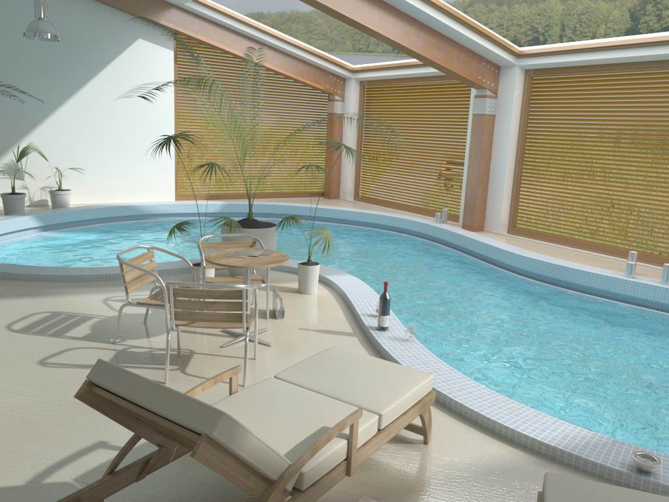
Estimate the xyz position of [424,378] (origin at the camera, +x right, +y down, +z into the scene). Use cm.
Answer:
(51, 72, 328)

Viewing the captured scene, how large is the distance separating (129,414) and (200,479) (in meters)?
0.77

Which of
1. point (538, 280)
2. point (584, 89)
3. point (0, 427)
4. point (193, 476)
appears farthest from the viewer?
point (584, 89)

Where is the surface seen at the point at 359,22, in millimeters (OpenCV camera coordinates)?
(381, -3455, 8766)

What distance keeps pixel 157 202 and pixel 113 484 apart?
10512 millimetres

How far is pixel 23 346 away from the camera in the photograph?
456cm

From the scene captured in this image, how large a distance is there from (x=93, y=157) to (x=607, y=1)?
13957 millimetres

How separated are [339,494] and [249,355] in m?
1.87

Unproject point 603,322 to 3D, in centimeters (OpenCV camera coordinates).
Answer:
(313, 83, 673)

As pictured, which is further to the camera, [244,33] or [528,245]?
[244,33]

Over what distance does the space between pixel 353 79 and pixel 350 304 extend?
384 inches

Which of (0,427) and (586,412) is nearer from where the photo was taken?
(0,427)

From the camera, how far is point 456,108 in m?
12.2

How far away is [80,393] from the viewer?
2186 millimetres

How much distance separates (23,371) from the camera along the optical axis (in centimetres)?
411

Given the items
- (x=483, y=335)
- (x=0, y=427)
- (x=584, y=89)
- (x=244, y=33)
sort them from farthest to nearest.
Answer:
1. (x=244, y=33)
2. (x=584, y=89)
3. (x=483, y=335)
4. (x=0, y=427)

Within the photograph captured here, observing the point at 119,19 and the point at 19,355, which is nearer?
the point at 19,355

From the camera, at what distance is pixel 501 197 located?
1082cm

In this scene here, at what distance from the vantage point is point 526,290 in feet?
26.2

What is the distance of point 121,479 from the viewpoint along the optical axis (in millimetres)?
2439

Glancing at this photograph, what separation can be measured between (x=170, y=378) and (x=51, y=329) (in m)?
1.51

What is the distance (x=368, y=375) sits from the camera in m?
3.24

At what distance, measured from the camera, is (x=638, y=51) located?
335 inches
